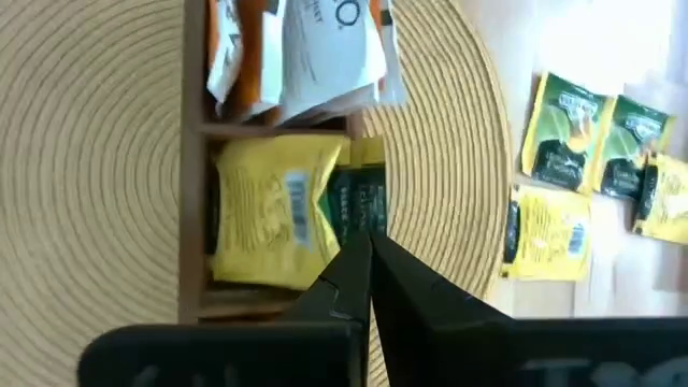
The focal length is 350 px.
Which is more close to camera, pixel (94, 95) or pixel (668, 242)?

pixel (94, 95)

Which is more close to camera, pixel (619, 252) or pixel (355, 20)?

pixel (355, 20)

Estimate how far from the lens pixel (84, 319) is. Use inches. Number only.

6.9

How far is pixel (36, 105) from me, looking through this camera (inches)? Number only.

6.7

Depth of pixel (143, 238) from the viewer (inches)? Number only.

7.1

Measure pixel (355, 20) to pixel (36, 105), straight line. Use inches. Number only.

6.4

